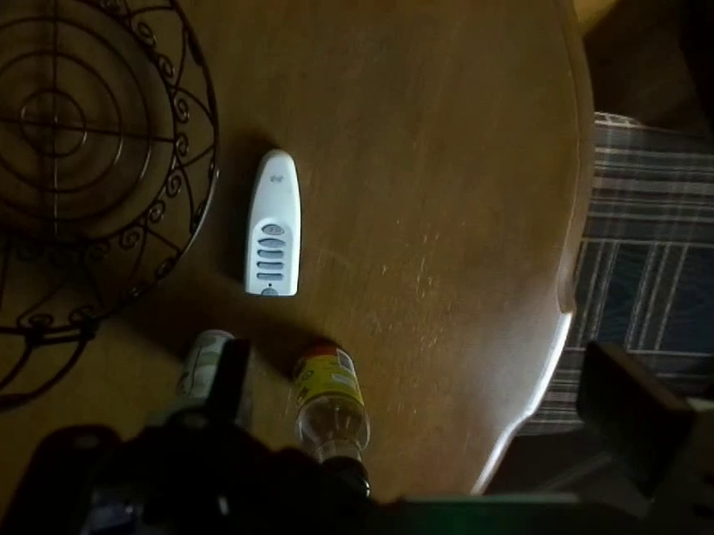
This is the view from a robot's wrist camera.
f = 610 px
the white remote at (274, 228) - width = 1.8 inches
the white remote at (274, 228) length estimate = 5.2 inches
